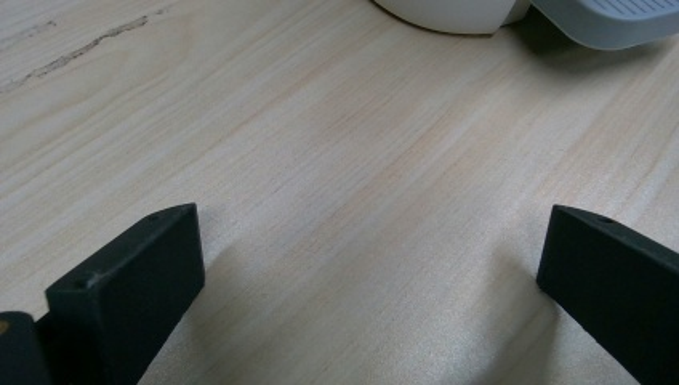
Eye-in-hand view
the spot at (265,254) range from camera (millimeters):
101
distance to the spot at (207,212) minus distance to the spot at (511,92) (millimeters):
-22
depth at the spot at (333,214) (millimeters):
106
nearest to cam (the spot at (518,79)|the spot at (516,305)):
spot at (516,305)
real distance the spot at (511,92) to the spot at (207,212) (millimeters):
116
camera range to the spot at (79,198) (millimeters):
109
